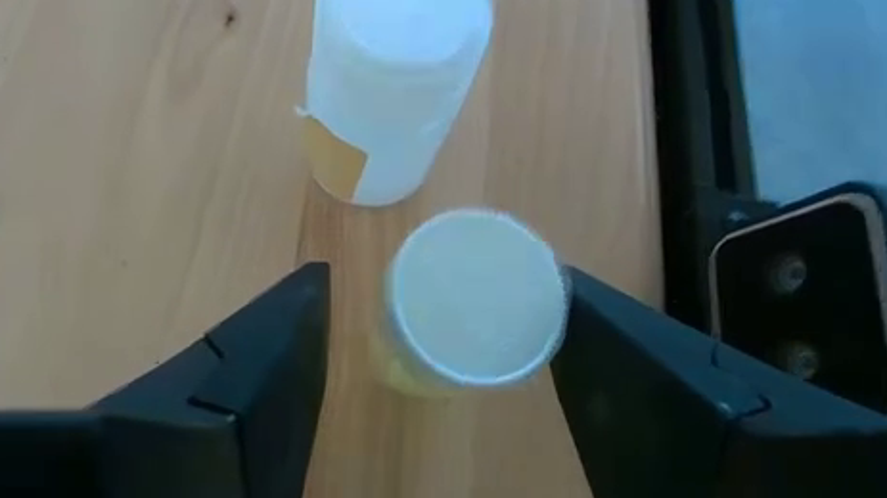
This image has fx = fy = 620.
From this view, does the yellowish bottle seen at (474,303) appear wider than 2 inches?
no
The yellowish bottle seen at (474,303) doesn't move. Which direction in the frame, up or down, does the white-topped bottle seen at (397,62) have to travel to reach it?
down
